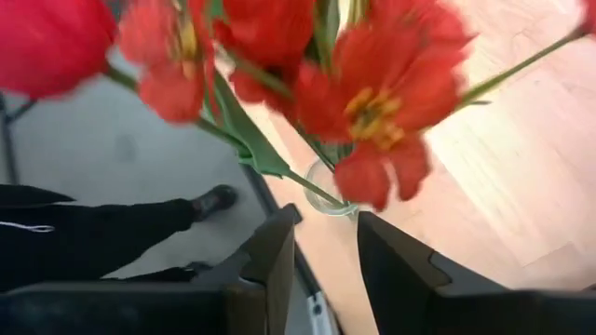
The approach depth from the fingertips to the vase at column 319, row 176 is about 0.249 meters.
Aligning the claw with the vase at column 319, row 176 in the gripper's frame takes 0.014 meters right and 0.083 meters down.
